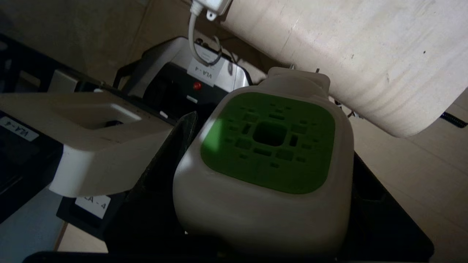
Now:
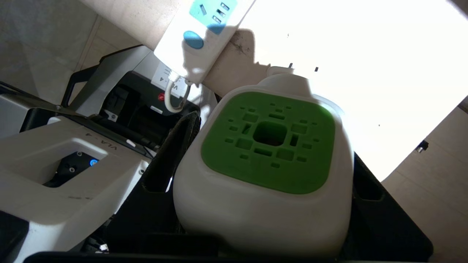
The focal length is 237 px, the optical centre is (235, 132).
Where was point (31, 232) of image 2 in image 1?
[65, 154]
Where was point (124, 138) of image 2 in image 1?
[158, 111]
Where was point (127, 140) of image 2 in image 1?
[160, 111]
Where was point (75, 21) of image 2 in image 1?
[123, 25]
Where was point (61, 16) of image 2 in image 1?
[113, 23]
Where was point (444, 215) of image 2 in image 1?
out of view
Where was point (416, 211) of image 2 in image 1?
out of view
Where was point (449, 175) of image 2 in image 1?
out of view
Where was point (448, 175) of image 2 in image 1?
out of view
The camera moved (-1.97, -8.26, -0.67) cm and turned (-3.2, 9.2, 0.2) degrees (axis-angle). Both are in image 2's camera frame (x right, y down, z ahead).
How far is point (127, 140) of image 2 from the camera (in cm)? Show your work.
Same point in image 1: (160, 111)
Lens distortion: small
Corrected for the turn = (160, 111) rotated by (3.2, -9.2, -0.2) degrees = (115, 96)
Shift in y = 96 - 140 = -44 px
Pixels from centre = 96 - 132 = -36 px
Depth = (focal length * move down - pixels from centre * move ahead) / shift = (237 * (-8.26) - (-36) * (-0.67)) / (-44) = (-1957.62 - 24.12) / (-44) = -1981.74 / (-44) = 45.0 cm
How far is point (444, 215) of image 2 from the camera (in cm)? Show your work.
Same point in image 1: out of view, so can't triangulate
Depth ~ 120.2 cm
